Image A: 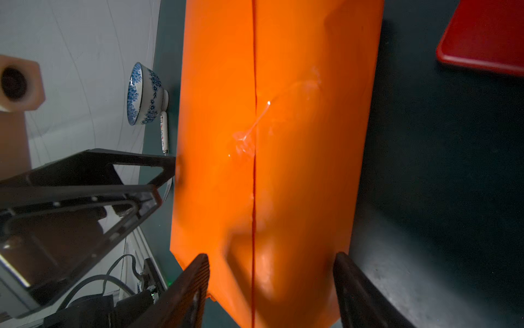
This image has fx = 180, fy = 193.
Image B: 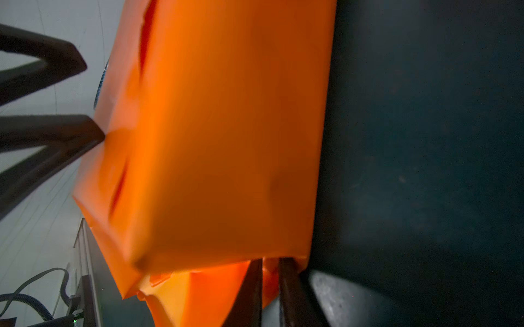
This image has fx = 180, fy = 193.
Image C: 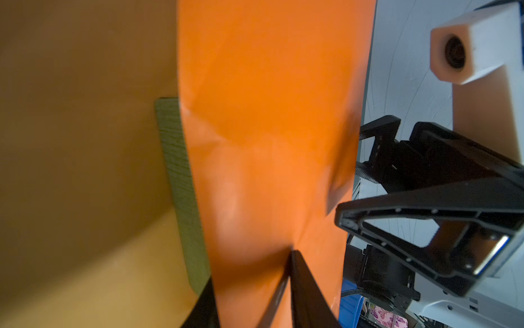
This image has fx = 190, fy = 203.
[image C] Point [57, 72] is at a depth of 7 centimetres.
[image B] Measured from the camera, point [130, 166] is 7 centimetres away.
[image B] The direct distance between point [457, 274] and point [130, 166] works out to 12 centimetres.
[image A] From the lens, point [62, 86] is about 42 centimetres away.
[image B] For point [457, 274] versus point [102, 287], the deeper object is point [102, 287].
